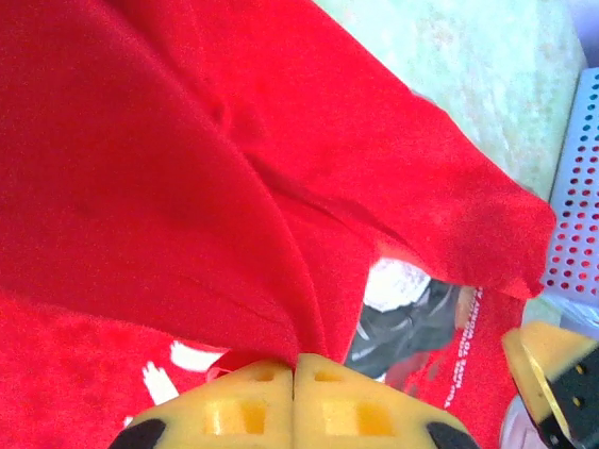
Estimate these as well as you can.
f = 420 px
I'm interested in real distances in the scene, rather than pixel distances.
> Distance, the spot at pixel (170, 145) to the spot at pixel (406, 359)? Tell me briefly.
They're about 26.7 cm apart.
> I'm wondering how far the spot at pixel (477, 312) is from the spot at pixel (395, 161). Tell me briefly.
roughly 22.7 cm
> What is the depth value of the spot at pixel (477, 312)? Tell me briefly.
42.1 cm, roughly.
